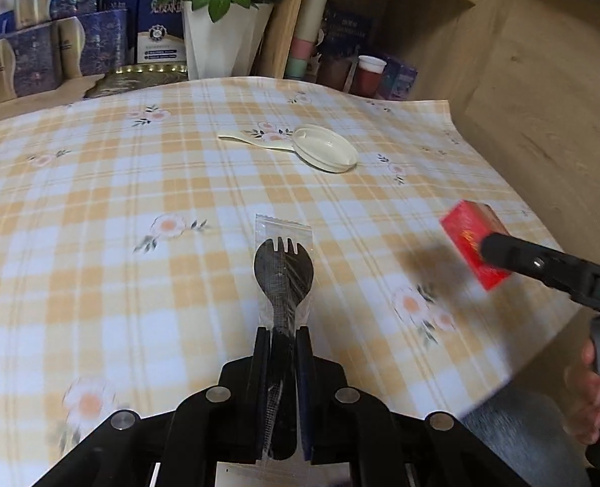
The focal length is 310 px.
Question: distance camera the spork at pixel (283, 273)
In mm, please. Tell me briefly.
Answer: I'd say 139 mm.

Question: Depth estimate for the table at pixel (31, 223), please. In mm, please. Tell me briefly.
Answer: 215 mm.

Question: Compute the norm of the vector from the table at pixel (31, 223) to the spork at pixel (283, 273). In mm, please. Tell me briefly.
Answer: Best guess: 263 mm.

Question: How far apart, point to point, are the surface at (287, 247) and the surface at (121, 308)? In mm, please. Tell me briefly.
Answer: Best guess: 140 mm.

